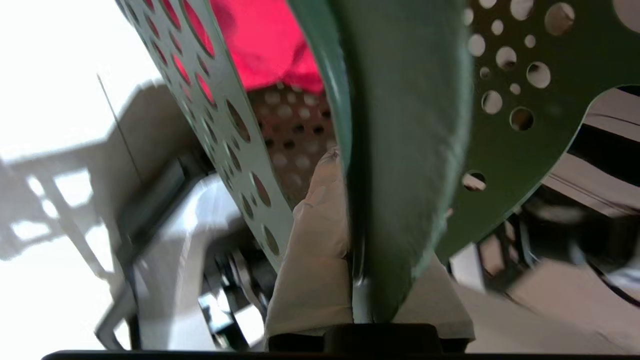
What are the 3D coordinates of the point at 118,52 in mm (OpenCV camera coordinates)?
(-297, -192, 479)

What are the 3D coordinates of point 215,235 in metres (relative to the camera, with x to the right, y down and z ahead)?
(-0.147, 0.075, 0.460)

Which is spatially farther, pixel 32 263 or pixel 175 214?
pixel 32 263

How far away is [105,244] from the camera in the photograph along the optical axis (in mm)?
611

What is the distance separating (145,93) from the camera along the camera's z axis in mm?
527

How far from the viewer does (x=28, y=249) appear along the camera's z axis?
54.3 cm

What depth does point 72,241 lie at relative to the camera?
1.894 ft

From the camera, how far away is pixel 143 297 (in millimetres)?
447

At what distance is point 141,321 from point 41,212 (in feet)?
0.832

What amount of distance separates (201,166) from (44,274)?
44.1cm

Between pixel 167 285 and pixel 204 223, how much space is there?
111mm

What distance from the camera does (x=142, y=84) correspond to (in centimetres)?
51.8

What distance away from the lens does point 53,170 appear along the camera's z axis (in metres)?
0.505

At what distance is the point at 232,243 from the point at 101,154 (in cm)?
27.0

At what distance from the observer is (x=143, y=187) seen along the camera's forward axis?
596 millimetres

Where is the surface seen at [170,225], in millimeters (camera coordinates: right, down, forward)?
(-188, 55, 410)

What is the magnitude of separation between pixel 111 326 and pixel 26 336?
0.319 m

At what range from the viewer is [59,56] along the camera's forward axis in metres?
0.441

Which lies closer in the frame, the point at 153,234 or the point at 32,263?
the point at 153,234

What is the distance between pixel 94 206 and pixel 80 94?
198mm
